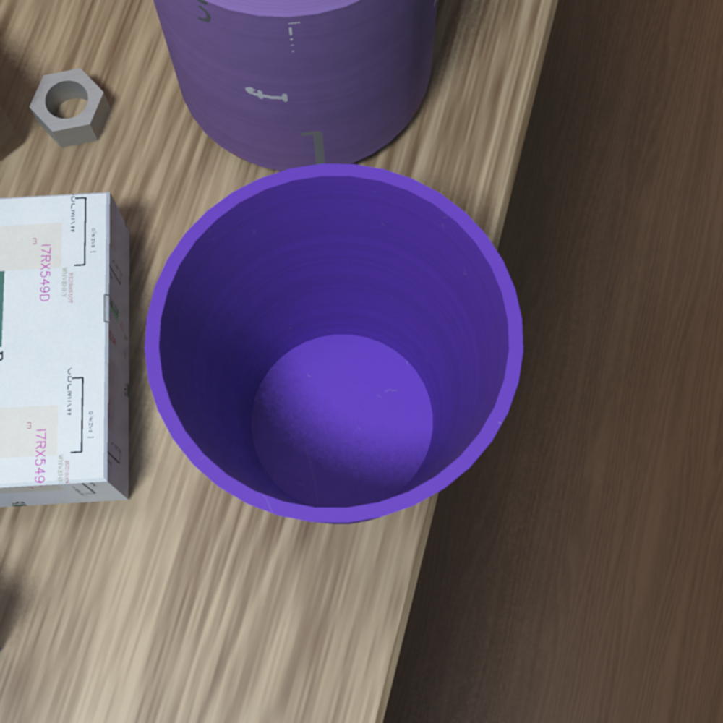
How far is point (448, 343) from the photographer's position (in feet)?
0.927

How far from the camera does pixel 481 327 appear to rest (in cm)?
25.7

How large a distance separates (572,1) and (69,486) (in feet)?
3.239

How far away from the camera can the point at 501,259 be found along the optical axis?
242 mm

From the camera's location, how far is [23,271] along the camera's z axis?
29.7 cm

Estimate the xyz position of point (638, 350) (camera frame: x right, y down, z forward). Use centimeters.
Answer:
(25.4, -1.0, 103.1)

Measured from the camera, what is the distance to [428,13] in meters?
0.292

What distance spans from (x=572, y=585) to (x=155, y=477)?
72.0 cm

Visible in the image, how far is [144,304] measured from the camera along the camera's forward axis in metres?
0.324

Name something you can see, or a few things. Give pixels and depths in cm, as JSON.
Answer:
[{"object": "nut", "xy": [63, 92], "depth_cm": 33.9}]

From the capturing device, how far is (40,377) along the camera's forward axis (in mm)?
289

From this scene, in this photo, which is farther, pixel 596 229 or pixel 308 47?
pixel 596 229

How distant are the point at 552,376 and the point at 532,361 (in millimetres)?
22

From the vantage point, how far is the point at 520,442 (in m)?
1.006

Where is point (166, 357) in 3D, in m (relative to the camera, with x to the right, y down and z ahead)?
(-0.042, -0.001, 0.241)

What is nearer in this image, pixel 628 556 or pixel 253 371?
pixel 253 371

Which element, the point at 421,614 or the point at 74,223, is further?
the point at 421,614

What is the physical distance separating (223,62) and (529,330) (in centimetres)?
78.2
